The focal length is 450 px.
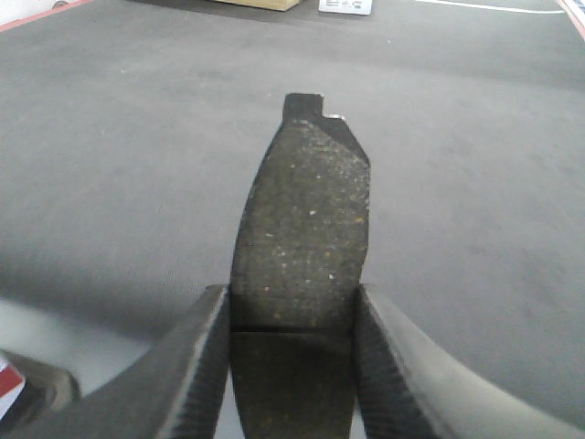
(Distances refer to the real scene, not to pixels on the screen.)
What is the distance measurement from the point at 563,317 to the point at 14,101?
2.567 ft

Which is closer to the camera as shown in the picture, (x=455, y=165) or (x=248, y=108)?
(x=455, y=165)

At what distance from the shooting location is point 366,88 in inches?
32.15

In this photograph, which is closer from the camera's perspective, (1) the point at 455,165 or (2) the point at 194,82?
(1) the point at 455,165

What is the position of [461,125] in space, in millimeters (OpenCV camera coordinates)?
(264, -123, 706)

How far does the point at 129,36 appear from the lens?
99.1 cm

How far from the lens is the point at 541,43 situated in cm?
108.2

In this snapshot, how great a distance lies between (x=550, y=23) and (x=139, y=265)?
128.8 cm

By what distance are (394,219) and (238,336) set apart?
1.338 ft

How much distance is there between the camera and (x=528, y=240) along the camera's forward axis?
1.607 ft

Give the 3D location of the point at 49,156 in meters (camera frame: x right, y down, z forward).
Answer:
(-0.309, -0.061, 0.584)

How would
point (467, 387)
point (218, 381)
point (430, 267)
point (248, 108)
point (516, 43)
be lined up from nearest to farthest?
point (467, 387) → point (218, 381) → point (430, 267) → point (248, 108) → point (516, 43)

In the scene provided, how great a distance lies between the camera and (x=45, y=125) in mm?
649

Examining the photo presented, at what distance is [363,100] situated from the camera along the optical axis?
77.0 cm

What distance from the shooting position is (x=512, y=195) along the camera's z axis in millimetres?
558

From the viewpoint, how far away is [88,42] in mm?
944

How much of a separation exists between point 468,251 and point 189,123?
42.7 cm

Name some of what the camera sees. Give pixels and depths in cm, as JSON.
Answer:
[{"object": "belt", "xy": [137, 155], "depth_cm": 59.4}]
